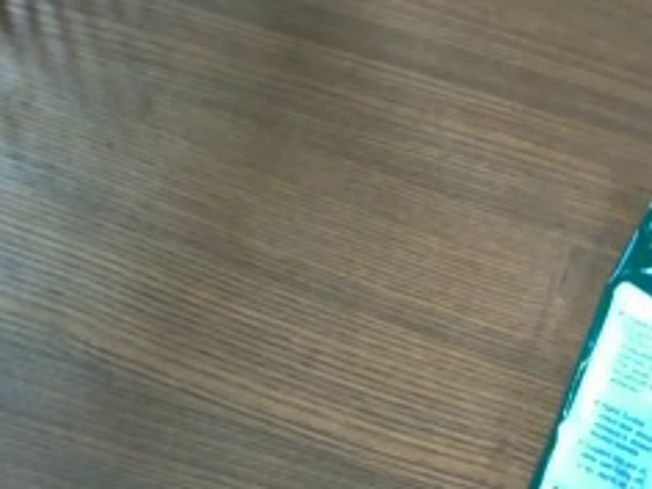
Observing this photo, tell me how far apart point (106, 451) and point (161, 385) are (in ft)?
0.096

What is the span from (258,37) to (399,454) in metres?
0.161

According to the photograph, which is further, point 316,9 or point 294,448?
point 316,9

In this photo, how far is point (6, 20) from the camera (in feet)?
1.078

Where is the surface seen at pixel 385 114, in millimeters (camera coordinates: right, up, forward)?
(22, 48, 334)

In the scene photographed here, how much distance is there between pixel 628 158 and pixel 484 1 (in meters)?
0.082

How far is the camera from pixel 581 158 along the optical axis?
0.338 metres

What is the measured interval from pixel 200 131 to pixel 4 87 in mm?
72

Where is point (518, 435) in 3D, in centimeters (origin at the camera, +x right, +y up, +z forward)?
(7.0, -6.9, 32.3)

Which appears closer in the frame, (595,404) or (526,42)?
(595,404)

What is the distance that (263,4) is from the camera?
336mm

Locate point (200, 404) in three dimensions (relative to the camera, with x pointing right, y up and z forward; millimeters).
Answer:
(-44, -56, 316)

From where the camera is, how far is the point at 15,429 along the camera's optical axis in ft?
1.019

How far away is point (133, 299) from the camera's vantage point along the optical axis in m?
0.319

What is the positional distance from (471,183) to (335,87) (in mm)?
62

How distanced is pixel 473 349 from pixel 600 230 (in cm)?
6.7

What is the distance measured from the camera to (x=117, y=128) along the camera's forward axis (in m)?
0.326

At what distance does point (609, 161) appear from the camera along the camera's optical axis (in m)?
0.339

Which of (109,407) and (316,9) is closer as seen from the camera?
(109,407)

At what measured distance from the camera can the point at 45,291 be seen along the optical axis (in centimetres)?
31.7

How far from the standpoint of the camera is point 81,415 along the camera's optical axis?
31.3cm
